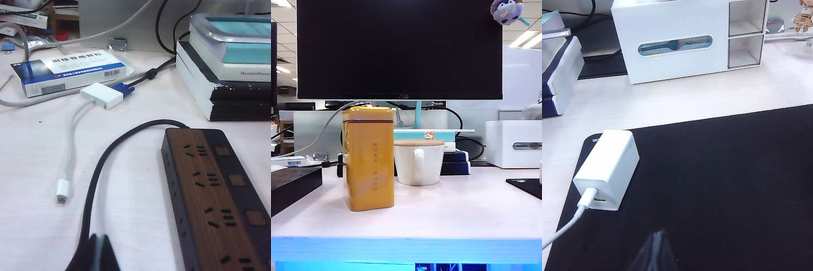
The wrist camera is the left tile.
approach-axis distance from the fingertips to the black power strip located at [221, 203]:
10.2 centimetres
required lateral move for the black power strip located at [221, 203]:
Right
